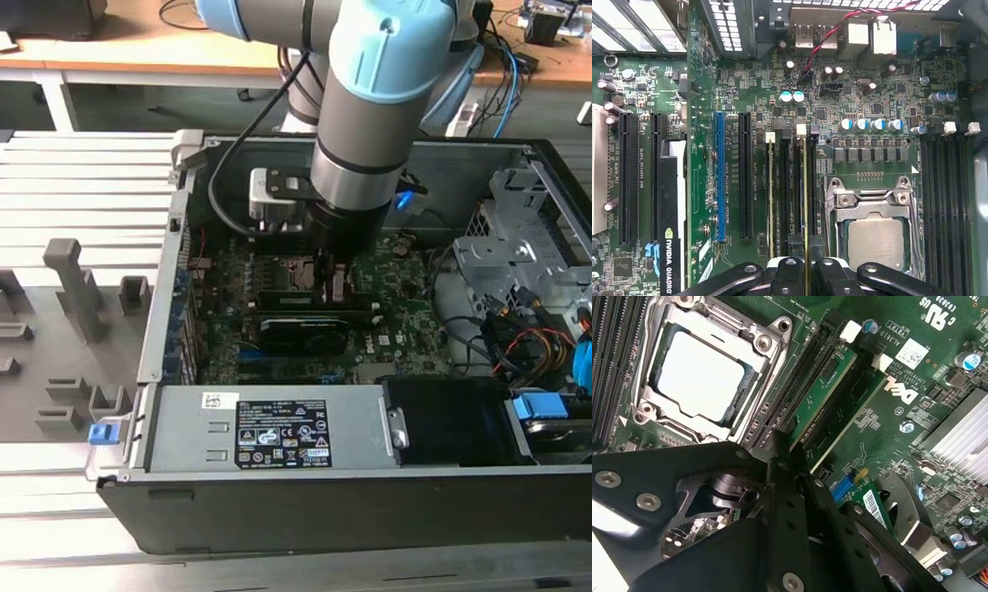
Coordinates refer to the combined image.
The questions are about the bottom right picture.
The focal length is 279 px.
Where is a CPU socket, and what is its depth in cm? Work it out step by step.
Location: (704, 370)
Endpoints: (643, 354), (770, 386)
Size in pixels = √((770 - 643)² + (386 - 354)²) = 131 px
Real size ≈ 7.7 cm
Distance from the camera = focal length · real size / size in pixels = 279 · 7.7 / 131 = 16.4 cm
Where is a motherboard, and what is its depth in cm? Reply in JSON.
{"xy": [903, 415], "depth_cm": 16.5}
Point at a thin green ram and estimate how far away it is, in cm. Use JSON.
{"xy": [824, 382], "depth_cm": 15.0}
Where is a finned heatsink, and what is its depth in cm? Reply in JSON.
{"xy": [962, 439], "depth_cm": 15.4}
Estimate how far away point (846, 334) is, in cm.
13.2
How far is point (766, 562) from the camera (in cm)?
6.9
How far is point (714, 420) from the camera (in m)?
0.174
